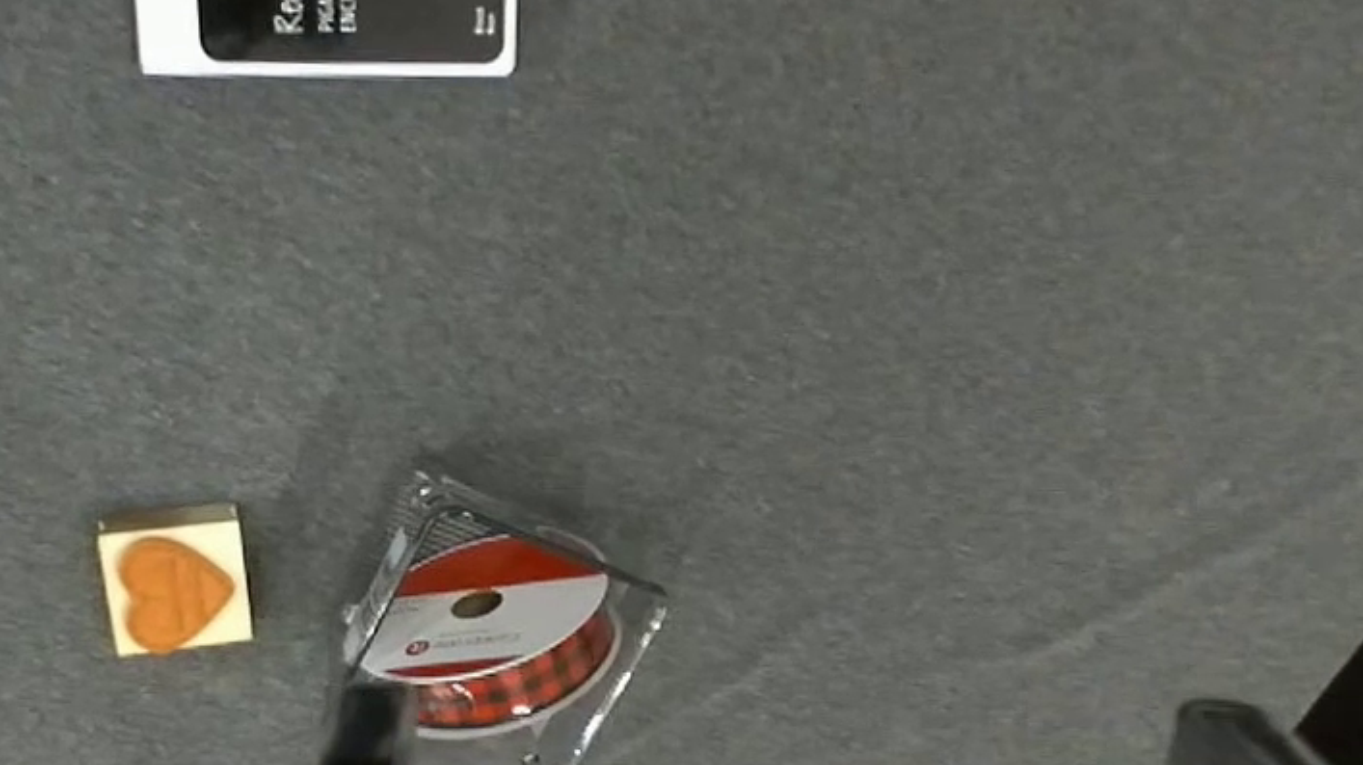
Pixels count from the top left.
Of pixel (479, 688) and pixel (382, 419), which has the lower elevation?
pixel (382, 419)
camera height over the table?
around 50.9 cm
